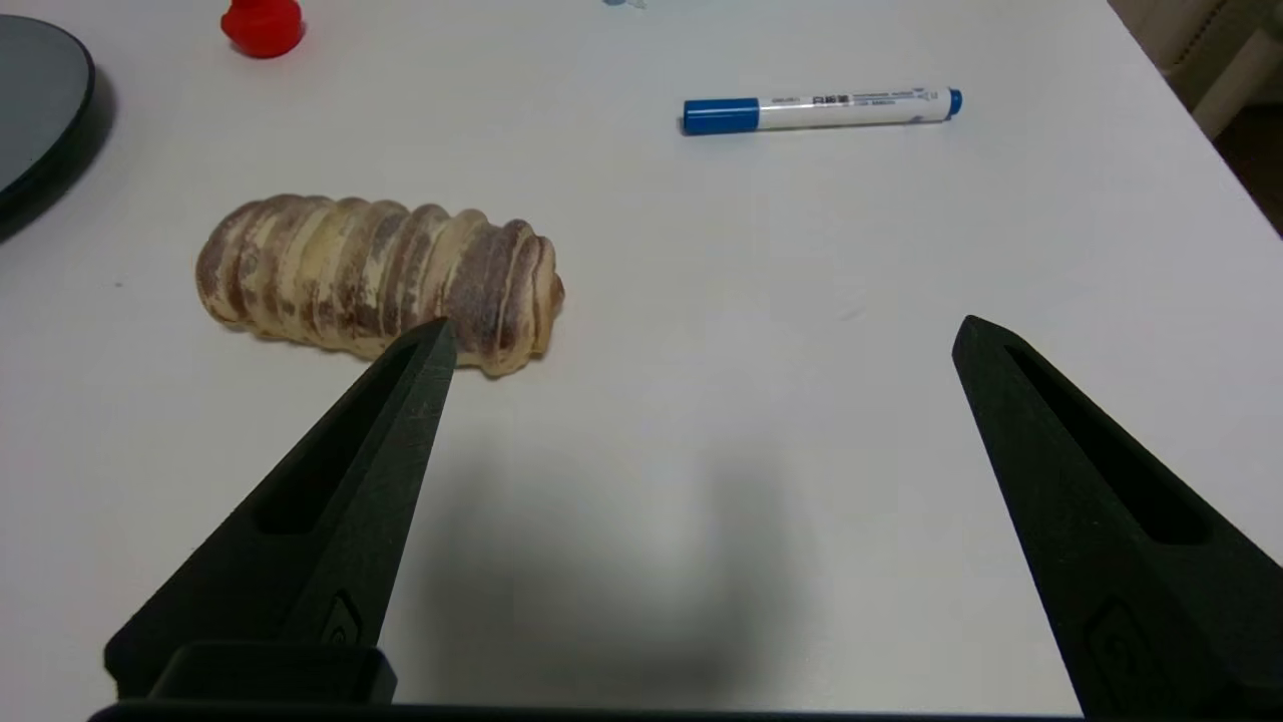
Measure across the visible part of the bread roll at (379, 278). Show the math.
Real size ≈ 14.8 cm
Edge pixels: (199, 254), (560, 304)
Apparent size = √((560 - 199)² + (304 - 254)²) = 364 px
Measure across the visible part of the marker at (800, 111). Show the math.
Real size ≈ 15.1 cm
Edge pixels: (682, 118), (961, 103)
Apparent size = √((961 - 682)² + (118 - 103)²) = 279 px
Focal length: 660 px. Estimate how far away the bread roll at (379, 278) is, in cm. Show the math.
Distance = focal length · real size / apparent size = 660 · 14.8 / 364 = 26.8 cm
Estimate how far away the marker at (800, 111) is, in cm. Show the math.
Distance = focal length · real size / apparent size = 660 · 15.1 / 279 = 35.7 cm
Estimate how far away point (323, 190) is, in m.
0.336
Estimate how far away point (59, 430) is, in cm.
25.9
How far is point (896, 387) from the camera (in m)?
0.264
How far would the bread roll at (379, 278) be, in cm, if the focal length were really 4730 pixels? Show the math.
Distance = focal length · real size / apparent size = 4730 · 14.8 / 364 = 192.3 cm
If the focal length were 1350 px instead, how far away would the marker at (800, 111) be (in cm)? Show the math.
Distance = focal length · real size / apparent size = 1350 · 15.1 / 279 = 73.1 cm
